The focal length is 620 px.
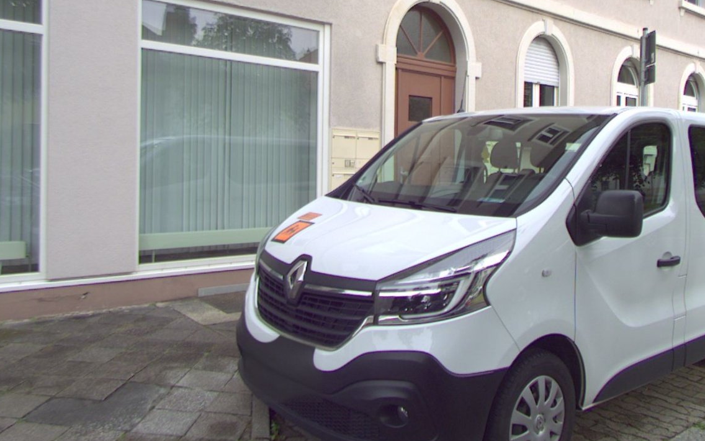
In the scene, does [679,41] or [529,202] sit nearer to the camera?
[529,202]

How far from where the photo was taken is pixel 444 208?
3175mm

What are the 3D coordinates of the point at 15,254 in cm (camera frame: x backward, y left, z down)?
(-557, 303, 28)

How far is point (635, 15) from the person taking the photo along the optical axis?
11.3m

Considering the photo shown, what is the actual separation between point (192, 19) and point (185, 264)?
2.50m

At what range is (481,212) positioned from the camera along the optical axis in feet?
9.92

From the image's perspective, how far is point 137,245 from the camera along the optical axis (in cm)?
597

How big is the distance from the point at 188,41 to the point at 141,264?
2308 millimetres

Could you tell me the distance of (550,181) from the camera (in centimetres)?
316

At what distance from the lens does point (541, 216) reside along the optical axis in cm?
298

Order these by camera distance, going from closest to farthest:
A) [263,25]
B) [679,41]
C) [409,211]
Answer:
[409,211]
[263,25]
[679,41]

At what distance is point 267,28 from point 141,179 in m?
2.24

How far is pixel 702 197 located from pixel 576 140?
119 centimetres

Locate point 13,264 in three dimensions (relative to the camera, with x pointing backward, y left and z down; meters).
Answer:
(-5.44, 2.97, 0.37)

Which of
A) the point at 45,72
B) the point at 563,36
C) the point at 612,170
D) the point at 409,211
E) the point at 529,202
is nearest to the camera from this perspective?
the point at 529,202

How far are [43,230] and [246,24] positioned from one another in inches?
120

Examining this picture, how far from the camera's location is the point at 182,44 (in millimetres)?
6073

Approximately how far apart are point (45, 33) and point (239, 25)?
214cm

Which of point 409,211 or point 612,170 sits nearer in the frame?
point 409,211

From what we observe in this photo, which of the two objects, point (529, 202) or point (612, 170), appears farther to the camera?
point (612, 170)

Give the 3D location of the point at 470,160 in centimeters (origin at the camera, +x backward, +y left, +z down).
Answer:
(-524, -101, -50)

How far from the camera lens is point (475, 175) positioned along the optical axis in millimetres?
5094

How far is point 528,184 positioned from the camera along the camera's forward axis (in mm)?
3213
